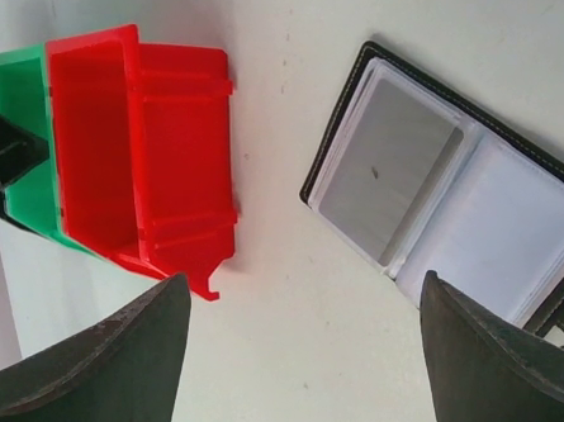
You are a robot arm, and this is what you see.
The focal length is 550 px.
closer to the fingertips — the card holder at (515,233) or the green bin at (25,88)?
The card holder.
Toward the grey card at (388,170): does the green bin at (25,88) go closer to the camera or farther from the camera?
Closer.
Quick question: if the gripper goes left, does it move away from the grey card at (388,170)? Write 1 for yes and 0 for no.
1
Across the image, toward the green bin at (25,88), which way does the red bin at (147,151) need to go? Left or right?
Left.
